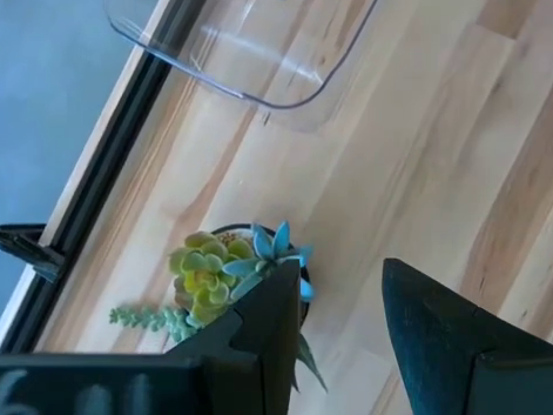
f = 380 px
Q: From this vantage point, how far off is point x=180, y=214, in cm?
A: 36.7
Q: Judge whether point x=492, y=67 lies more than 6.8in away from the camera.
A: Yes
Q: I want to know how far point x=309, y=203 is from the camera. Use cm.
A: 34.1
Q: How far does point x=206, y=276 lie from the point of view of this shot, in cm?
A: 27.3
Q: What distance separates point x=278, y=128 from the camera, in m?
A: 0.351
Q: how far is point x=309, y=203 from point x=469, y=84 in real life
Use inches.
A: 6.9
